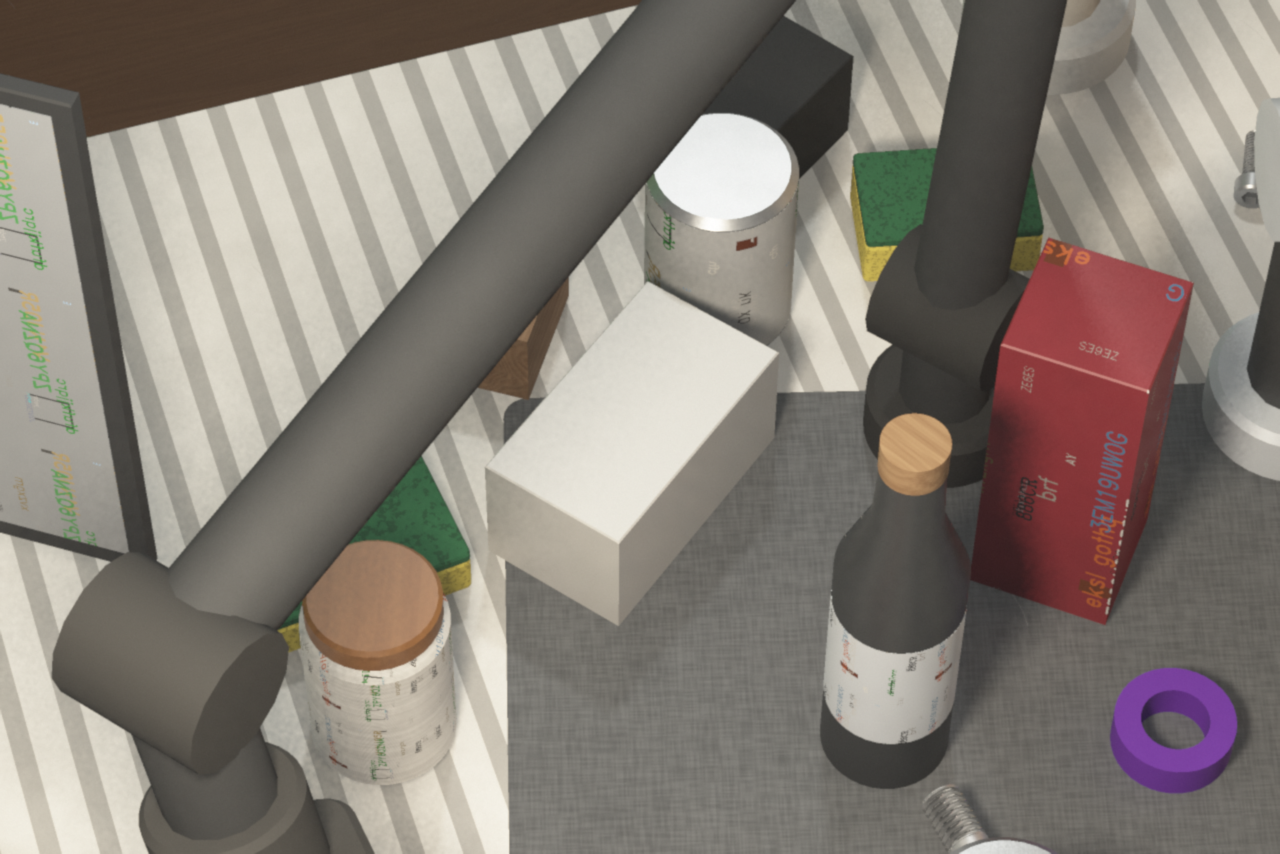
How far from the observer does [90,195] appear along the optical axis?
149.4 cm

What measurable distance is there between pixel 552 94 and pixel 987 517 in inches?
14.77

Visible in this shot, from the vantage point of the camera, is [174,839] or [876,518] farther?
[876,518]

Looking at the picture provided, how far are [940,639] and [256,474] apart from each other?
40.9 cm

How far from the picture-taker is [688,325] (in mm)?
1850

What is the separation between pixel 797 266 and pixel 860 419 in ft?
0.329

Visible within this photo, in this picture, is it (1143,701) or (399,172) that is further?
(399,172)

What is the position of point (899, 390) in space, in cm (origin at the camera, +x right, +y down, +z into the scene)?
(12.5, -1.8, 187.1)

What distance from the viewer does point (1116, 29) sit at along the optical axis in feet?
6.601

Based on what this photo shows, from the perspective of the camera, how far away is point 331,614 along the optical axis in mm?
1703

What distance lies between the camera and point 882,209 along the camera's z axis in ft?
6.363

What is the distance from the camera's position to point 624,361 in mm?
1837

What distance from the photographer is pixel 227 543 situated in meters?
1.378

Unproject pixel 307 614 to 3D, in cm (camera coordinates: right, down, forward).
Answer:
(-14.6, 8.3, 170.3)

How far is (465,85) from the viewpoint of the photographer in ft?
6.666

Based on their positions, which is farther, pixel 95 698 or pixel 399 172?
pixel 399 172

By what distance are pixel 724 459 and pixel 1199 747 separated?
264 mm

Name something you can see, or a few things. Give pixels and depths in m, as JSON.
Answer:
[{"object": "box", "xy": [1077, 428], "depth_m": 1.724}, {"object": "jar", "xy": [379, 664], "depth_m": 1.697}]
